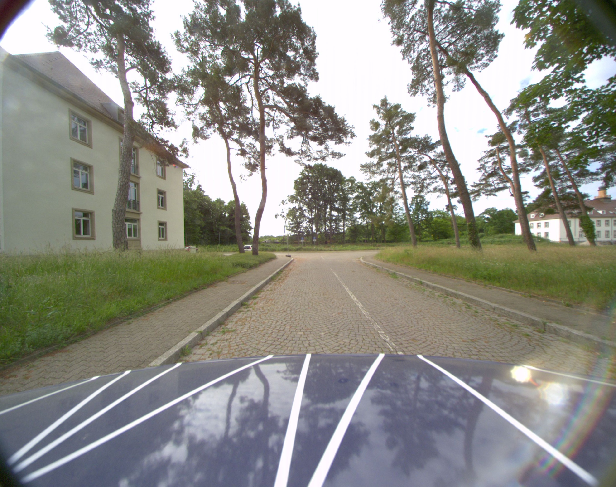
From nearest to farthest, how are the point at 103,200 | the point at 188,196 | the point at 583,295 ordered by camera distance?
the point at 583,295, the point at 103,200, the point at 188,196

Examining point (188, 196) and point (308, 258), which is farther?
point (188, 196)

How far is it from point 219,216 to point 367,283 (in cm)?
6854

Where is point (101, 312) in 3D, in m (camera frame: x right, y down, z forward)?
(-3.99, 1.27, 4.14)

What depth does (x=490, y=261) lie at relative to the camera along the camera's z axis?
29.4 feet

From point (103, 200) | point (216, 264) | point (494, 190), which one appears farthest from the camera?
point (494, 190)

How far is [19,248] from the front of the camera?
12.4 m

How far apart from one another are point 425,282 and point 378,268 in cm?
513

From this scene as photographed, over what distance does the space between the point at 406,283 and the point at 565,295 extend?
455 cm

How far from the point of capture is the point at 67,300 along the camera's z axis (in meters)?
4.00

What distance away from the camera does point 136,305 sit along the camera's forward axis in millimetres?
4716

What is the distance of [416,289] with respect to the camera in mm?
8249

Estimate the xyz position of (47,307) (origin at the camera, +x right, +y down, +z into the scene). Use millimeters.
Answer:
(-4613, 1086, 3819)

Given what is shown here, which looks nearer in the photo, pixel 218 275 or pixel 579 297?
pixel 579 297

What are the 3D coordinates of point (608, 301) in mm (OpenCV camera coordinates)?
(6339, 1173, 4585)

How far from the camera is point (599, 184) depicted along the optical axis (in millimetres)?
32063

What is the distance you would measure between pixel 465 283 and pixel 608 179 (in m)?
42.8

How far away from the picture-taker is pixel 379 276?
11279 millimetres

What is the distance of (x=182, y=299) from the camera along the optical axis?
5.97 metres

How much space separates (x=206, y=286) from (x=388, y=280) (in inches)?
303

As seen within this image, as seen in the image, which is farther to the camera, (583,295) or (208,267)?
(208,267)

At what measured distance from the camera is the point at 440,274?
944cm

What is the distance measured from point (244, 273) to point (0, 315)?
7.93 m
